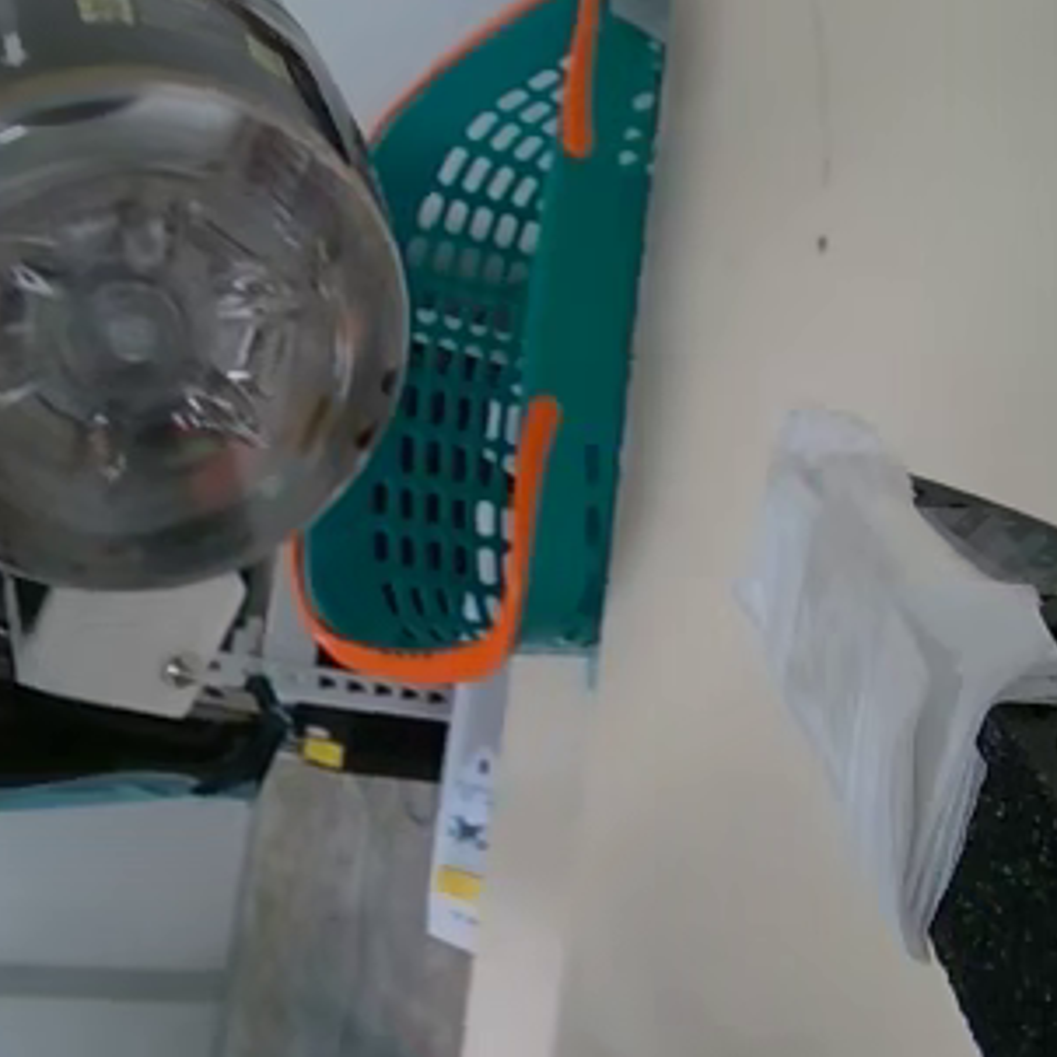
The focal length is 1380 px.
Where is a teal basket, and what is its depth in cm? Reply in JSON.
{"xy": [456, 558], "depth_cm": 90.6}
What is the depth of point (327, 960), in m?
2.433
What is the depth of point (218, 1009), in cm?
269.0
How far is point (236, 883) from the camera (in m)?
2.719
